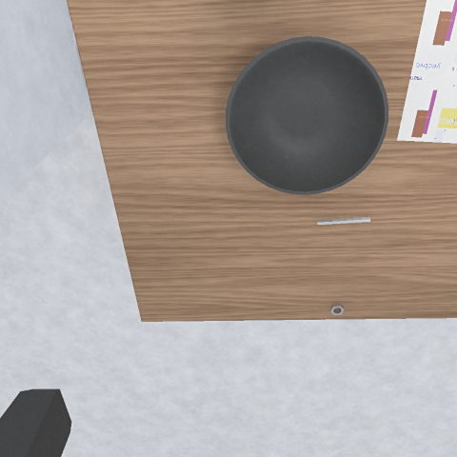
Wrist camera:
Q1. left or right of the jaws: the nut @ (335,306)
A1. right

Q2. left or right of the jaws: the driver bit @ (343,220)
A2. right

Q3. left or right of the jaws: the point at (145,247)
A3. left

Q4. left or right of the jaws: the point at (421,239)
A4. right

